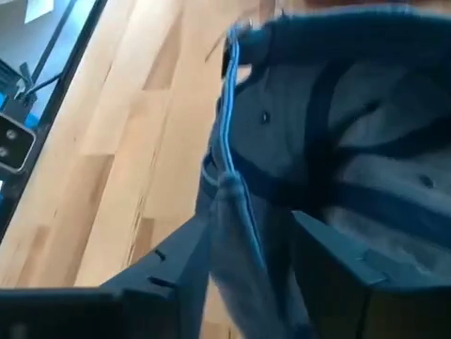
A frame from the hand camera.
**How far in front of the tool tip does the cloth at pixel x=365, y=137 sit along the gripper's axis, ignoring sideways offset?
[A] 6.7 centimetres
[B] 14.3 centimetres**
A

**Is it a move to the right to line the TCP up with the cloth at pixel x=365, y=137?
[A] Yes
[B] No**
A

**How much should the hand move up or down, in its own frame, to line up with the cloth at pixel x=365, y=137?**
up by 1.5 centimetres

